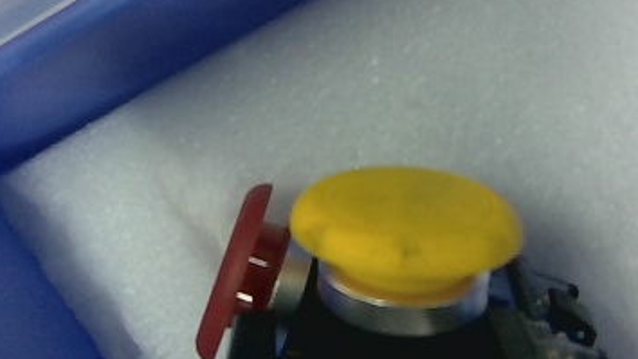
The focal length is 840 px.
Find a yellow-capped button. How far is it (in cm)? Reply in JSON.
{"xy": [404, 235], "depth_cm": 14.5}
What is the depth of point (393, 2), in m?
0.183
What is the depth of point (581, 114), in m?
0.185
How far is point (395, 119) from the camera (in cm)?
18.8
